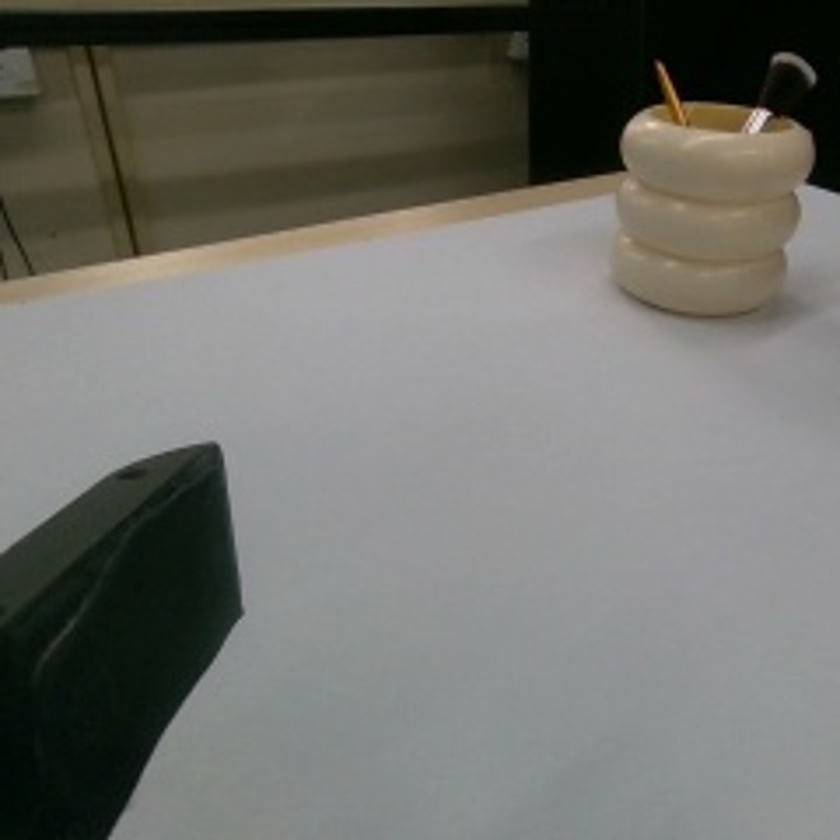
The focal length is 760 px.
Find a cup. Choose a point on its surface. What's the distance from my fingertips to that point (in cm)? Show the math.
Where the fingertips would meet: pixel (582, 470), depth ≈ 11.4 cm
Cup: pixel (705, 197), depth ≈ 38.9 cm
Forward = object depth - fingertip depth = 38.9 - 11.4 = 27.5 cm
Right of the fingertips ≈ 8.6 cm
Down from the fingertips ≈ -12.2 cm
Straight-line distance = sqrt(forward^2 + right^2 + down^2) = sqrt(27.5^2 + 8.6^2 + (-12.2)^2) = 31.3 cm
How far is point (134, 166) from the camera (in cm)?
140.6
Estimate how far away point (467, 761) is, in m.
0.194
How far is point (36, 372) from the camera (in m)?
0.346
